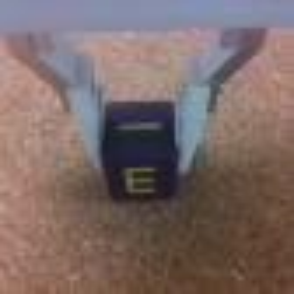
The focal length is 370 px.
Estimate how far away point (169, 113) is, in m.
0.18
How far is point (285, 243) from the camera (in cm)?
17.7
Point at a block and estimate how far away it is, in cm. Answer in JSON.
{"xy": [141, 152], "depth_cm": 16.9}
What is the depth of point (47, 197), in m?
0.20
